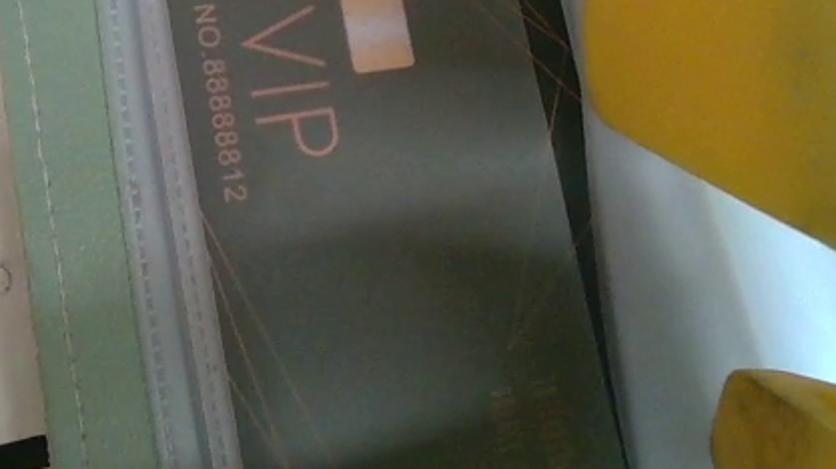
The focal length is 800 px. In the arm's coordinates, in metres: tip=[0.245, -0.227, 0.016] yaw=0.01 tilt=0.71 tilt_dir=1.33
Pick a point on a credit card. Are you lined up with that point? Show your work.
Credit card: pixel (430, 439)
Going straight down, the gripper lands at: (324, 407)
Offset right in the image ≈ 0.013 m
Offset up in the image ≈ -0.005 m
Image right, in the arm's axes = (cos(yaw), sin(yaw)) = (cos(0.01), sin(0.01)) = (1.000, 0.010)
Image up, in the arm's axes = (-sin(yaw), cos(yaw)) = (-0.010, 1.000)
Move = offset right × image right + offset up × image up = 0.013 × (1.000, 0.010) + (-0.005) × (-0.010, 1.000) = (0.013, -0.005) m
Goal = tip + move = (0.245, -0.227) + (0.013, -0.005) = (0.258, -0.232) m
Length of the move = √(0.013² + (-0.005)²) = 0.014 m
Lined up (within 0.02 m)? 0.014 < 0.02, so yes
